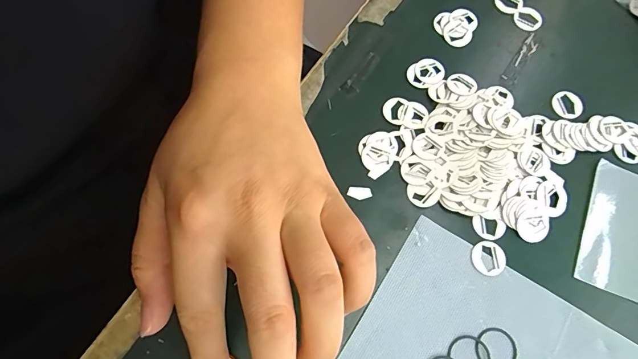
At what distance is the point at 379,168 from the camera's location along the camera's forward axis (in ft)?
0.74

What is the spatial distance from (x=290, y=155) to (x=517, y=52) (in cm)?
17.5

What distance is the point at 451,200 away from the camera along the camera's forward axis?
8.54 inches

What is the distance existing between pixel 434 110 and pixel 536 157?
0.07 meters

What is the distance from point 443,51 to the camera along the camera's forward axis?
251 mm

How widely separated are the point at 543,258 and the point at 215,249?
0.17m

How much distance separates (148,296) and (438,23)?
23.2cm

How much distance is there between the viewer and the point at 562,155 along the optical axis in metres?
0.23

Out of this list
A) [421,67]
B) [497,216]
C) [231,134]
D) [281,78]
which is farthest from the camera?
[421,67]

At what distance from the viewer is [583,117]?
0.24 meters

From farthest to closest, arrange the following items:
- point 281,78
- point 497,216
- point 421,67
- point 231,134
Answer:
point 421,67 > point 497,216 > point 281,78 > point 231,134

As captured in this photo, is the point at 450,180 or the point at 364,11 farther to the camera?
the point at 364,11

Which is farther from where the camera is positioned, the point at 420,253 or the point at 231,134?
the point at 420,253

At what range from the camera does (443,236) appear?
0.708 ft

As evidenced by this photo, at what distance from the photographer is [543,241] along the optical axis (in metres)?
0.22

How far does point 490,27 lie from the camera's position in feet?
0.84

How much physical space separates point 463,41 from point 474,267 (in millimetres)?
142

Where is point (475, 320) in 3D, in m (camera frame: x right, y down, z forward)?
(0.080, 0.072, 0.202)

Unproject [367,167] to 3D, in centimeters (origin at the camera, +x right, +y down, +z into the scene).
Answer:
(2.8, -0.7, 22.6)

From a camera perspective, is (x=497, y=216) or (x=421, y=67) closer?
(x=497, y=216)

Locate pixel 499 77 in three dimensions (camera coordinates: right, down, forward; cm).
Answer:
(11.3, -6.4, 24.6)

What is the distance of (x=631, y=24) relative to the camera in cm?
26.8
